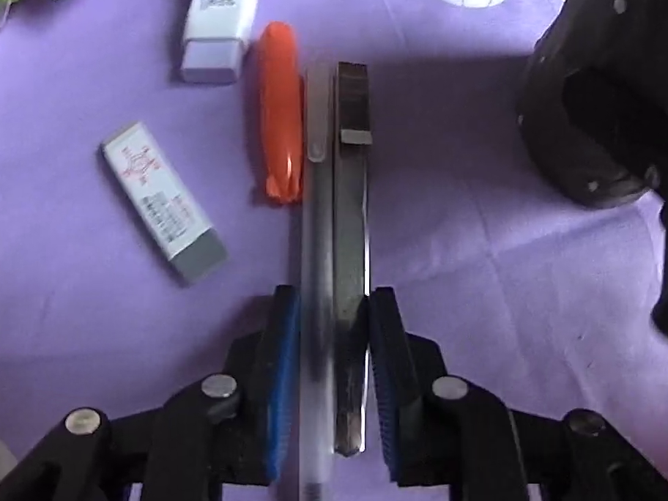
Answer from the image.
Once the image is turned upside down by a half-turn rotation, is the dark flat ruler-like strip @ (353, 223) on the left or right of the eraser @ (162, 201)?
left
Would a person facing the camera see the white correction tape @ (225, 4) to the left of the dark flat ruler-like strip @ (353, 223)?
no
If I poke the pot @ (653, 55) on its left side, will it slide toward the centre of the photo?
no
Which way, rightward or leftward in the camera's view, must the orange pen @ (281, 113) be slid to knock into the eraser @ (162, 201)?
leftward
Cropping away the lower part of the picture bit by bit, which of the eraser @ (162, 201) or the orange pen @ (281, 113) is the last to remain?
the orange pen
